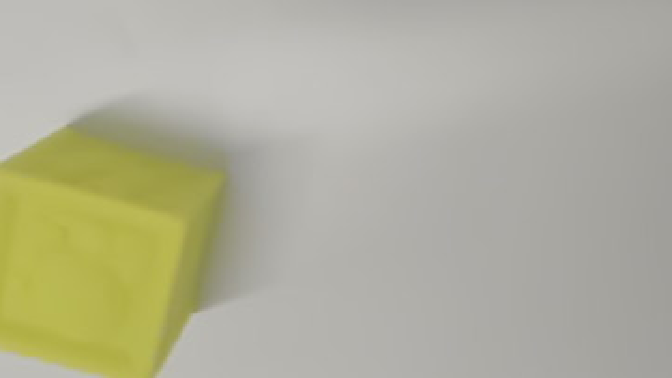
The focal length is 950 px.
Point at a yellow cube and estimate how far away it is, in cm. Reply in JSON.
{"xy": [96, 227], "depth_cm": 26.8}
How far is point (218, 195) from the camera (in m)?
0.309
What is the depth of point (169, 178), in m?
0.296
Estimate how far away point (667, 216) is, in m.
0.322
